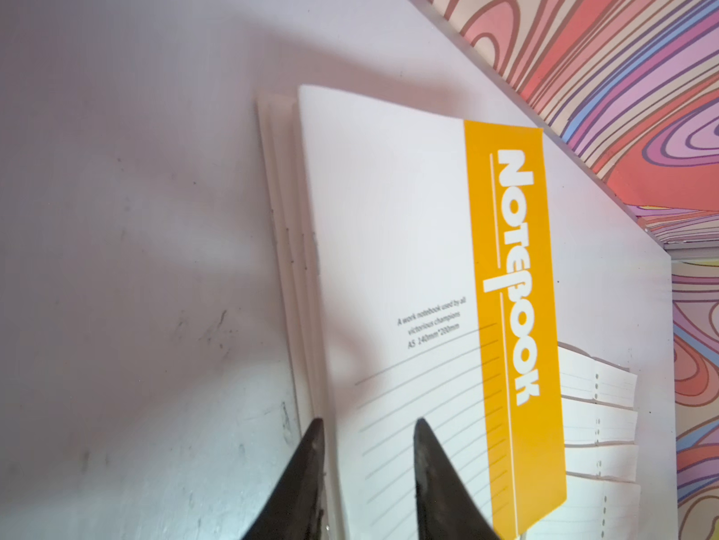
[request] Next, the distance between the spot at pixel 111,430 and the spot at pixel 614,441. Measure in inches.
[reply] The estimated distance from the spot at pixel 614,441 to the spot at pixel 111,430 is 17.8 in.
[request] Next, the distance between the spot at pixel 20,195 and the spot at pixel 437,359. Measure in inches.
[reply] The estimated distance from the spot at pixel 437,359 to the spot at pixel 20,195 is 5.7 in.
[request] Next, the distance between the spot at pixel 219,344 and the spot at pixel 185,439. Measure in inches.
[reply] The estimated distance from the spot at pixel 185,439 to the spot at pixel 219,344 is 1.2 in.
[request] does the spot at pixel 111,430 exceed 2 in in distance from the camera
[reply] Yes
